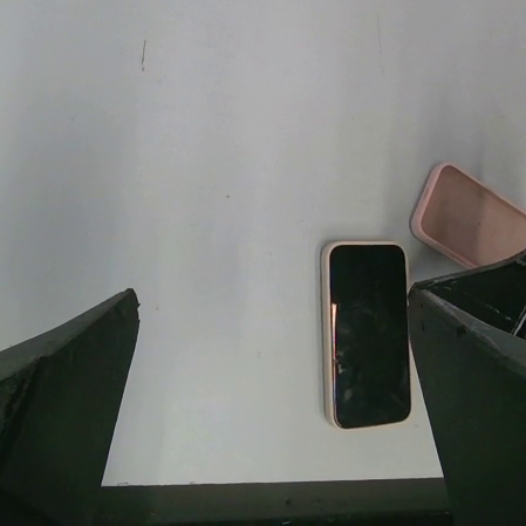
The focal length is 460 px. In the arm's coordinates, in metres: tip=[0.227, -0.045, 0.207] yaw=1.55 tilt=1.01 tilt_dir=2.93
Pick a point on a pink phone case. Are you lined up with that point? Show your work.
Pink phone case: at (464, 220)
Spot straight below the gripper: (198, 299)
Offset right in the picture ~ 0.235 m
Offset up in the picture ~ 0.067 m
Picture right, in the arm's axes = (cos(yaw), sin(yaw)) = (cos(1.55), sin(1.55)) = (0.021, 1.000)
Picture up, in the arm's axes = (-sin(yaw), cos(yaw)) = (-1.000, 0.021)
Move = offset right * picture right + offset up * picture up = 0.235 * (0.021, 1.000) + 0.067 * (-1.000, 0.021) = (-0.062, 0.236) m
Goal = tip + move = (0.227, -0.045) + (-0.062, 0.236) = (0.165, 0.191) m
Distance to move = sqrt((-0.062)**2 + 0.236**2) = 0.244 m
Lined up (within 0.02 m)? 0.244 >= 0.02, so no
